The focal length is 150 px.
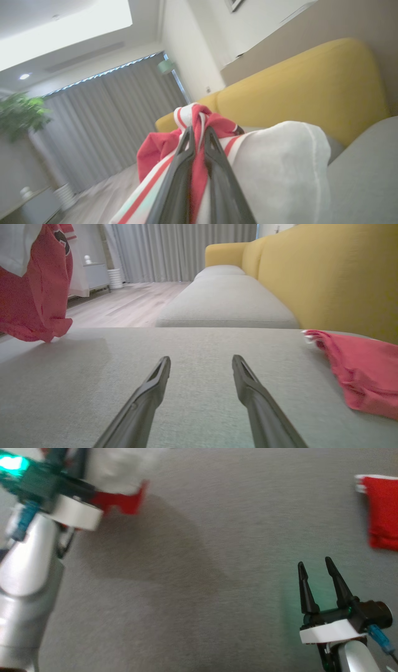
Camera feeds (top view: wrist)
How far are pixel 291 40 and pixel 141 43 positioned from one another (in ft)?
10.753

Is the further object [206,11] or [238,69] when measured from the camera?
[206,11]

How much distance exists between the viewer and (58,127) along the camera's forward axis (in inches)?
115.49

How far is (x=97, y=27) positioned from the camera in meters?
2.325

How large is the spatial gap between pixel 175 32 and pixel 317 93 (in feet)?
8.075

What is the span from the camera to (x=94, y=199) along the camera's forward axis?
7.375 ft

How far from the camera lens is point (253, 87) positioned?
100.9 cm

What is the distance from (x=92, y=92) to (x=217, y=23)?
2839 millimetres

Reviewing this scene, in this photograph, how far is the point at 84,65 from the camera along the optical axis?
307.2 cm

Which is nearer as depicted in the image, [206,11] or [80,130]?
[206,11]

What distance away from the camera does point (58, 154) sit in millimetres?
2903

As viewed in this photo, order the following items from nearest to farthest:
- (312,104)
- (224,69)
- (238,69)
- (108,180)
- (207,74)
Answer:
(312,104) → (238,69) → (224,69) → (207,74) → (108,180)

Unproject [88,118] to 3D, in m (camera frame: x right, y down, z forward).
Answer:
(-2.295, -0.010, 3.094)

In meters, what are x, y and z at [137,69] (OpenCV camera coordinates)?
(-1.400, -1.104, 3.425)

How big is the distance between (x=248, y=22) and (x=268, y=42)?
1.855 ft

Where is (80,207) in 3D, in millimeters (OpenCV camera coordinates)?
(-1766, 1314, 2176)

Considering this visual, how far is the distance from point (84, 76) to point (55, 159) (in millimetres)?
1767

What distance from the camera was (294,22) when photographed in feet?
2.892

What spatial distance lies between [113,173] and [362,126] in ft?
12.292

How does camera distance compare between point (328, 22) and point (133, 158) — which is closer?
point (328, 22)

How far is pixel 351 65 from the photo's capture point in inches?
21.95

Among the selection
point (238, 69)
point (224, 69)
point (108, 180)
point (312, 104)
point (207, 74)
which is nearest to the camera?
point (312, 104)

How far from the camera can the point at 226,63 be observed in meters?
1.868
